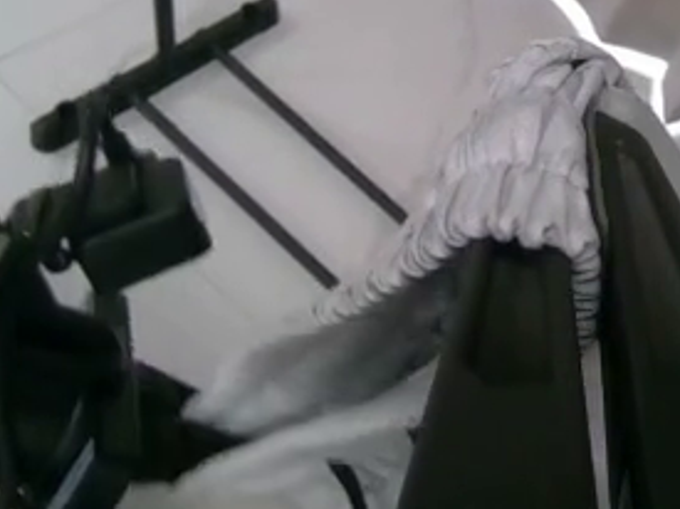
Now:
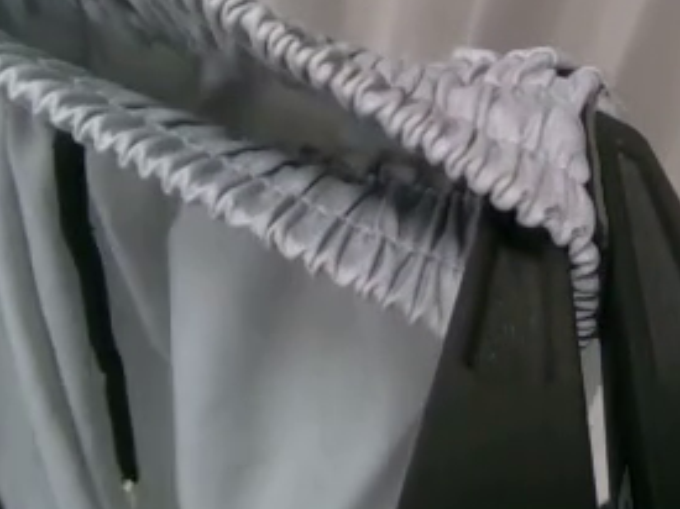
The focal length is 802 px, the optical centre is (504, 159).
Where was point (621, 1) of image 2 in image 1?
out of view
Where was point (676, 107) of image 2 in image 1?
out of view
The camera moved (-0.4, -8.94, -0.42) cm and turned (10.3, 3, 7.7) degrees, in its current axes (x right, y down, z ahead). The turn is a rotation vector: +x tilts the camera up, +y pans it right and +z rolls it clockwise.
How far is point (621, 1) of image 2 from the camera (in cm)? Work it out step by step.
Same point in image 1: out of view, so can't triangulate
Depth ≈ 119.8 cm
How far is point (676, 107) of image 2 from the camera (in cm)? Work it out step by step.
Same point in image 1: out of view, so can't triangulate
Depth ≈ 124.7 cm
